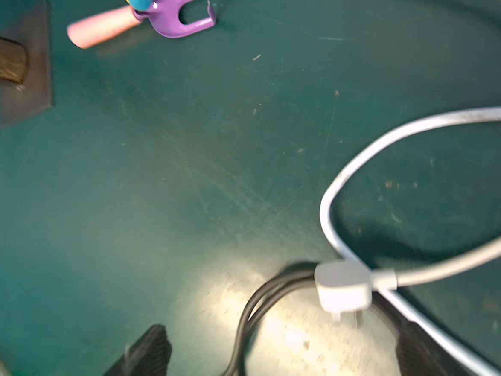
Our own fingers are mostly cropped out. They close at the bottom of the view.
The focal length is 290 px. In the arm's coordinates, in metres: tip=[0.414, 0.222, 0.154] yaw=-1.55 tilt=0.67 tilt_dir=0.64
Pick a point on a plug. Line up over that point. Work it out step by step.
Plug: pixel (343, 290)
Spot straight below the gripper: (344, 275)
Gap right in the picture: about 0.001 m
Gap up in the picture: about -0.007 m
Picture right, in the arm's axes = (cos(yaw), sin(yaw)) = (cos(-1.55), sin(-1.55)) = (0.021, -1.000)
Picture up, in the arm's axes = (-sin(yaw), cos(yaw)) = (1.000, 0.021)
Move = gap right * picture right + gap up * picture up = 0.001 * (0.021, -1.000) + (-0.007) * (1.000, 0.021) = (-0.007, -0.001) m
Goal = tip + move = (0.414, 0.222) + (-0.007, -0.001) = (0.407, 0.221) m
Distance to move = sqrt((-0.007)^2 + (-0.001)^2) = 0.007 m
Lined up to begin with (within 0.02 m)? 0.007 < 0.02, so yes
